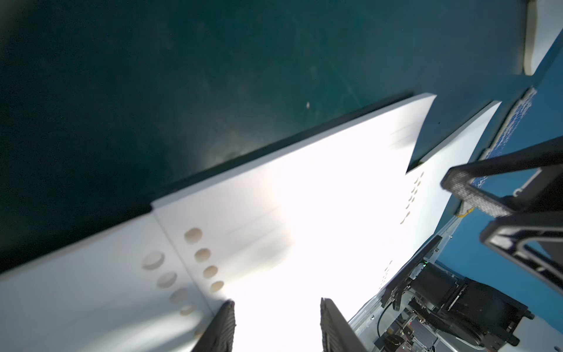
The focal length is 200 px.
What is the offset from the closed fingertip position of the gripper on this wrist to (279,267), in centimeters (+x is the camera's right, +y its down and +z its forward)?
(0.0, -1.0, 0.8)

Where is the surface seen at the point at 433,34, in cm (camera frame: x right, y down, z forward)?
(7.2, -6.7, 9.2)

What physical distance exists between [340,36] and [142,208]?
79mm

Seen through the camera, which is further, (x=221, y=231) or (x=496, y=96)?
(x=496, y=96)

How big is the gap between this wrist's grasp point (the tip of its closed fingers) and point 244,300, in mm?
18

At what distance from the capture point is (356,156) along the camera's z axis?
0.10 meters

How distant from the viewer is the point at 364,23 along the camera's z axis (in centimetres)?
6.8

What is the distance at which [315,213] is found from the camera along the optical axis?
0.10 meters

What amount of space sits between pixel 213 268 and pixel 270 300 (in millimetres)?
54

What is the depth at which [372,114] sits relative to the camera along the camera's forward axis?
3.59 inches

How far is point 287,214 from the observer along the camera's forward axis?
0.287 ft

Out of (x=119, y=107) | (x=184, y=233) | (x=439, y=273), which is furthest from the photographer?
(x=439, y=273)

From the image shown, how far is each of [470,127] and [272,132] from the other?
22.1 cm

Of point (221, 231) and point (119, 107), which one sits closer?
point (119, 107)

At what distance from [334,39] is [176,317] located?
0.362ft

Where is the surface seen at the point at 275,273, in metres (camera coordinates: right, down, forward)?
(-0.002, 0.044, 0.104)

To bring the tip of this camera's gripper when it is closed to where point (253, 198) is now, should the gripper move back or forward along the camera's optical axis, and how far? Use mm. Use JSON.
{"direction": "back", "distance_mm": 23}

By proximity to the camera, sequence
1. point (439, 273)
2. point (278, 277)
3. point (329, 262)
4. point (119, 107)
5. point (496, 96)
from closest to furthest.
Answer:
point (119, 107), point (278, 277), point (329, 262), point (496, 96), point (439, 273)

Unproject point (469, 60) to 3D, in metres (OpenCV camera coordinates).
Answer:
(0.122, -0.075, 0.126)

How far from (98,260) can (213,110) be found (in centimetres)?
4.8

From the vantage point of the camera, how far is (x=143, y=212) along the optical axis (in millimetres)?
55

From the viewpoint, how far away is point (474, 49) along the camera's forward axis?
0.12 meters

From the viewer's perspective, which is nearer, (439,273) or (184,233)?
(184,233)

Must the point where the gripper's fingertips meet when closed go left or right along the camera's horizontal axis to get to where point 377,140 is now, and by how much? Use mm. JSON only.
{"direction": "right", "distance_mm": 50}

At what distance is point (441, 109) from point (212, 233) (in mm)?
165

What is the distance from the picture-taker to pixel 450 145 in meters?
0.17

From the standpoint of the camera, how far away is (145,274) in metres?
0.06
